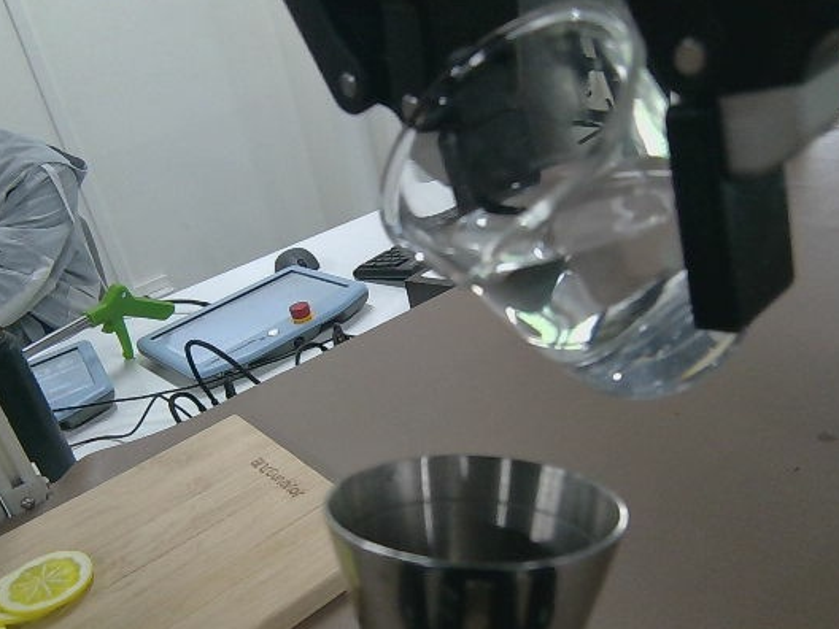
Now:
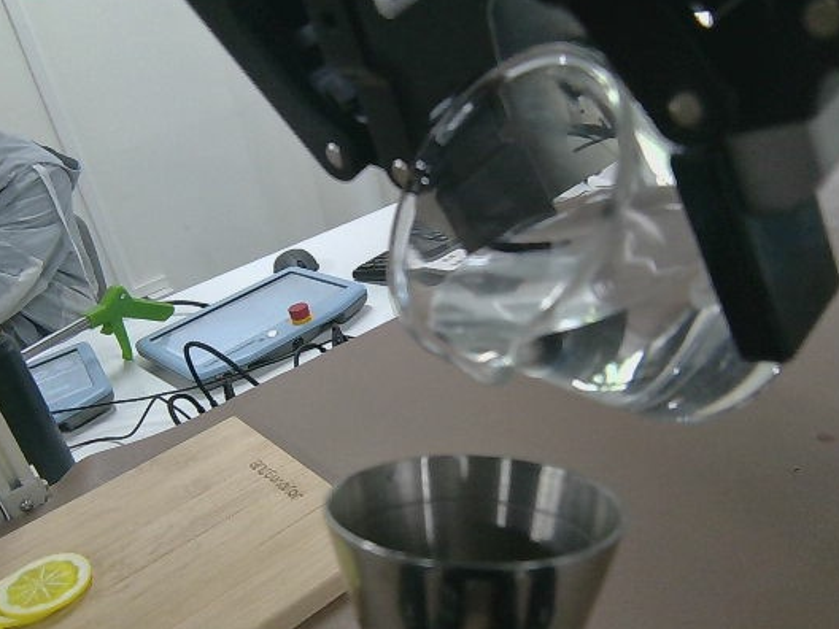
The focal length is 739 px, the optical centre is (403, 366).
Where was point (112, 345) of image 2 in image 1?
[112, 344]
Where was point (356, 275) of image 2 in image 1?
[357, 274]
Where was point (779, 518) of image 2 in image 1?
[779, 517]
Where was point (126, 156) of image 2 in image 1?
[127, 155]
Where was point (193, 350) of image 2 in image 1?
[194, 348]
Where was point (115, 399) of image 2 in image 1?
[115, 397]
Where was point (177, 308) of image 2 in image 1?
[177, 307]
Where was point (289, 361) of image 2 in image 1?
[291, 359]
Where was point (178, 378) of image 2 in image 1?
[179, 377]
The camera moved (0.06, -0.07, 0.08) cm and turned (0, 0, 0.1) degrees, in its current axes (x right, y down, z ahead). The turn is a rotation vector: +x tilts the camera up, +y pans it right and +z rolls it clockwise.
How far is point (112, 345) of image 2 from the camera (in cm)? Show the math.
Match in image 1: (112, 344)
Lens distortion: small
With the camera's turn undone = (112, 344) rotated by (0, 0, -0.1) degrees = (112, 345)
Parallax in x = 112 - 112 = 0 px, too small to triangulate
Depth ≈ 117.0 cm
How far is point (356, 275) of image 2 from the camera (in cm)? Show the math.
Match in image 1: (357, 274)
Lens distortion: small
With the camera's turn undone = (357, 274) rotated by (0, 0, -0.1) degrees = (357, 274)
Parallax in x = 357 - 356 = 1 px, too small to triangulate
Depth ≈ 120.6 cm
